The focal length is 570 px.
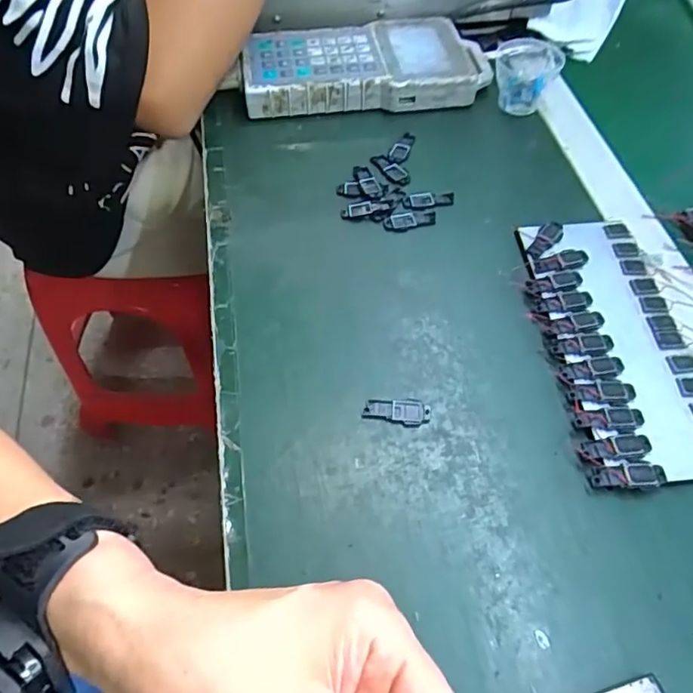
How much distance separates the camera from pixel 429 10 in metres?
0.570

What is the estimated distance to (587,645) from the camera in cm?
27.8

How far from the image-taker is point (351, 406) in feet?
1.147

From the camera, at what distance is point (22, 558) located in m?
0.212

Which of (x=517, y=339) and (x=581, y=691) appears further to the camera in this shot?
(x=517, y=339)

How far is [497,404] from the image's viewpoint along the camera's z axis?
35.2 cm

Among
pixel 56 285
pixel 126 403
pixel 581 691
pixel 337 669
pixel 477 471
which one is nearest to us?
pixel 337 669

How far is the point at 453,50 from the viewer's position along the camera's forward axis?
0.527 meters

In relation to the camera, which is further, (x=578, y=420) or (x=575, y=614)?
(x=578, y=420)

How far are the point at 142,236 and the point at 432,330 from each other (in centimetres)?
45.3

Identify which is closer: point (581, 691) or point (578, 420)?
point (581, 691)

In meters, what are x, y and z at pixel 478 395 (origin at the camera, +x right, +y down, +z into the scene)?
(0.082, 0.031, 0.356)

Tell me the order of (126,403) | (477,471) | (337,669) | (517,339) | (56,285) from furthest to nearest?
(126,403) > (56,285) > (517,339) > (477,471) > (337,669)

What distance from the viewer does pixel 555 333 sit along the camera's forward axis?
37.6 centimetres

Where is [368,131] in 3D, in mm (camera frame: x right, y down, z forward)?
(19, -186, 499)

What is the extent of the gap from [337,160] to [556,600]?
1.170 ft

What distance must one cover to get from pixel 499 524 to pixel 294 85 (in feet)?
1.254

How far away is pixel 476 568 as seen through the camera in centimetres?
29.8

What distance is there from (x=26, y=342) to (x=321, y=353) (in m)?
1.122

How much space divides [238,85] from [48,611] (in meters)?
0.449

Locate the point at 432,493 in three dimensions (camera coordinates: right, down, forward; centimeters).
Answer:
(4.8, 8.2, 32.1)

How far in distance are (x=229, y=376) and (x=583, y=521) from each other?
222mm

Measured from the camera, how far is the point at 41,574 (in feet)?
0.689
